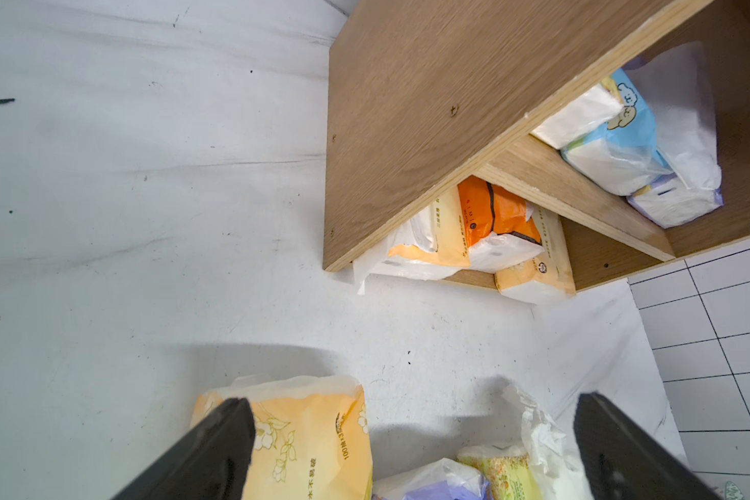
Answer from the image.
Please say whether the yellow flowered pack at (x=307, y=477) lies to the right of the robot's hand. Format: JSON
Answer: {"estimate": false}
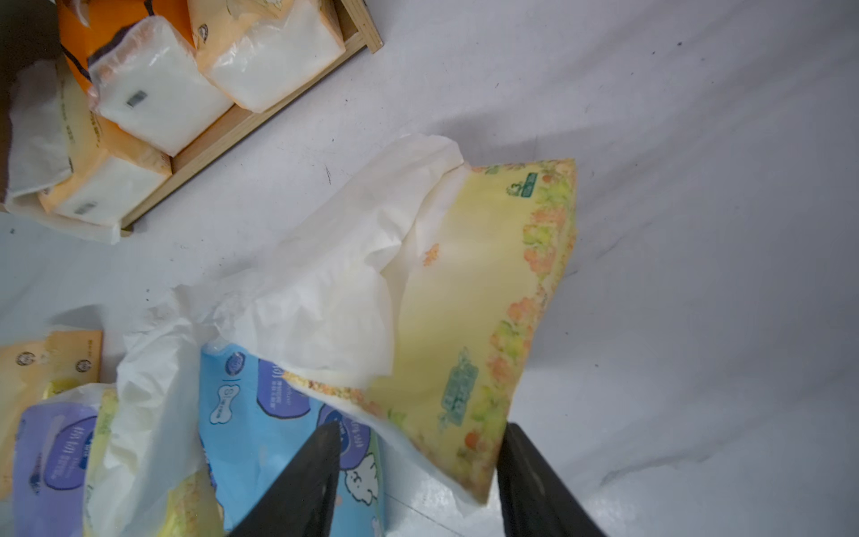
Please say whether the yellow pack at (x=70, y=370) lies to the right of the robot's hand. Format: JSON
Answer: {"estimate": false}
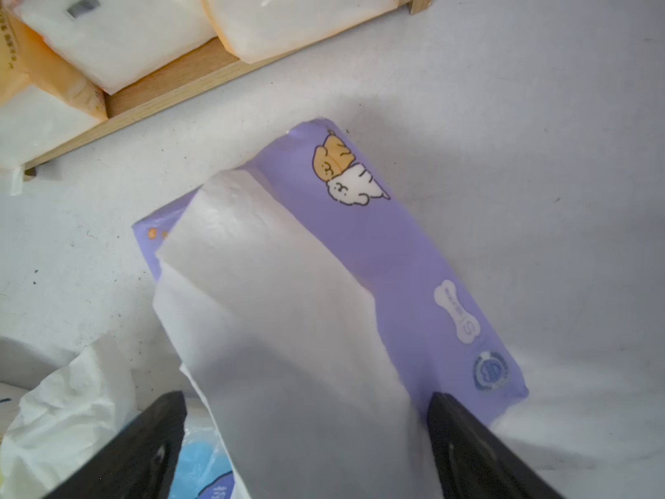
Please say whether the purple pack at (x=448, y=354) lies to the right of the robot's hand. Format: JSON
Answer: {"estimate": true}
